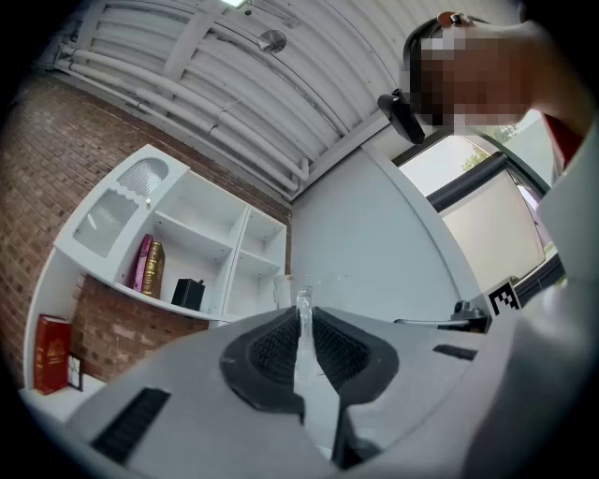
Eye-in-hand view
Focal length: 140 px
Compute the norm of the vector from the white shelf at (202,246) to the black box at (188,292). 24.4 centimeters
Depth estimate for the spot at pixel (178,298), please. 43.2 centimeters
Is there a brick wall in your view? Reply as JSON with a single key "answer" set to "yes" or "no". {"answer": "yes"}
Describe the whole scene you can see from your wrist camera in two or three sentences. Your gripper is at the bottom of a fisheye view, with a white shelving unit on a brick wall to the left holding a few books and a small black object. A person with a blurred face leans in at the upper right, near a window. Overhead is a white corrugated ceiling with pipes running along it.
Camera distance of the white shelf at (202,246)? 61.6 centimeters
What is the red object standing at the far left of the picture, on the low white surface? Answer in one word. Book
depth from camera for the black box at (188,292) 44.8 centimeters
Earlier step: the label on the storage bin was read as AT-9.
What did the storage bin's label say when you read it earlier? It said AT-9.
